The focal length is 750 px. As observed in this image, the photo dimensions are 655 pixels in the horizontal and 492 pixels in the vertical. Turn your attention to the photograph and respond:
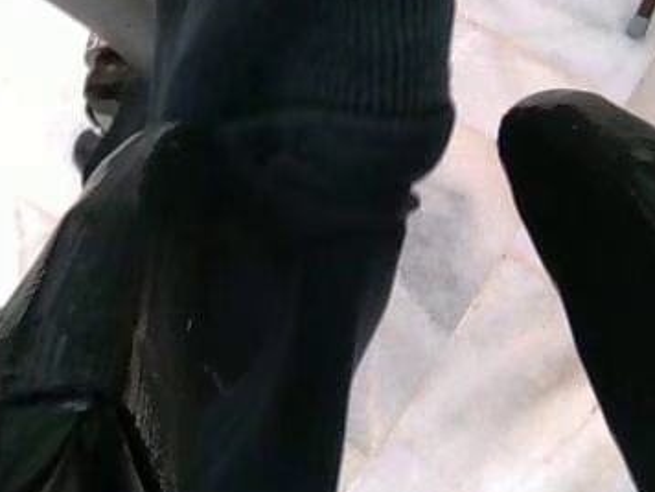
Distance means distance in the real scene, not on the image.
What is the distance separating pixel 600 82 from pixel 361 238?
3.174ft

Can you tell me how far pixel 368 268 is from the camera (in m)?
0.10

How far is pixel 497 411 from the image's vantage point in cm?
85.9

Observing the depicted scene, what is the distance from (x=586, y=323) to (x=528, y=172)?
0.02m

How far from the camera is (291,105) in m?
0.09

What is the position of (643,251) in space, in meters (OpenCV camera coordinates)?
(0.029, 0.000, 0.069)

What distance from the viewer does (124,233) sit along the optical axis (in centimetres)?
6.9

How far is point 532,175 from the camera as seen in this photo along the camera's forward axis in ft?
0.30

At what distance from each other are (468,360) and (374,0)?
82.4 cm

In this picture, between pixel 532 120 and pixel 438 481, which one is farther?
pixel 438 481

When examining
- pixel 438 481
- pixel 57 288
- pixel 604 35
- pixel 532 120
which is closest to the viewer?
pixel 57 288

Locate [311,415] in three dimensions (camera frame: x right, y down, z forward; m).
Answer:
(-0.002, 0.024, 0.106)

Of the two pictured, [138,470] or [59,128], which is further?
[59,128]

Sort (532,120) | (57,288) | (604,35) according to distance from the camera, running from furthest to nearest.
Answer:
(604,35) → (532,120) → (57,288)

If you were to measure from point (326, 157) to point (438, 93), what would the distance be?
16mm

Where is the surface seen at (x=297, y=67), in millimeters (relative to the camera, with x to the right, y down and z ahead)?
(-3, -21, 86)

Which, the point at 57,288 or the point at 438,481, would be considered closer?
the point at 57,288

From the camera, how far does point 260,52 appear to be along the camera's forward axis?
0.09 meters

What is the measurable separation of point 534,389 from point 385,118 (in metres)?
0.84

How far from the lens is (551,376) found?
875mm

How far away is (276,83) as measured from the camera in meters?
0.09

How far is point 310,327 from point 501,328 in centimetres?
81.0

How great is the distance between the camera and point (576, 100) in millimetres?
87
